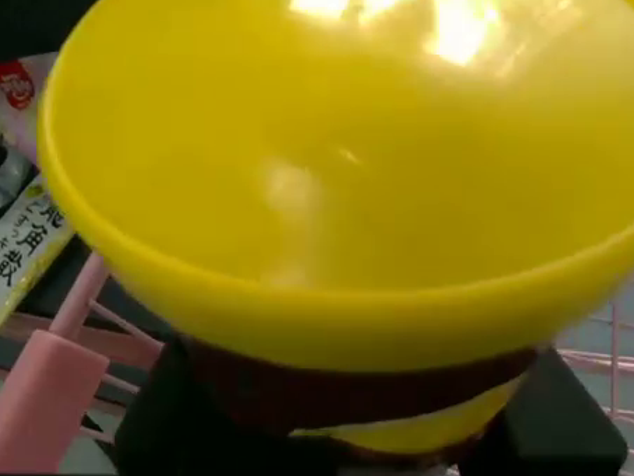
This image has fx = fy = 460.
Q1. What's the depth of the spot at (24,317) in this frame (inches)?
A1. 17.9

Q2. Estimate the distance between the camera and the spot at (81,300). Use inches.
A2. 6.3

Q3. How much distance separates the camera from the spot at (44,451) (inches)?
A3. 5.8

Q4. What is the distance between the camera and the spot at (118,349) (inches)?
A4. 16.7

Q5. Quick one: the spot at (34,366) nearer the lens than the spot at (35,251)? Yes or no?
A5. yes

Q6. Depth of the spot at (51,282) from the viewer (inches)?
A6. 18.3

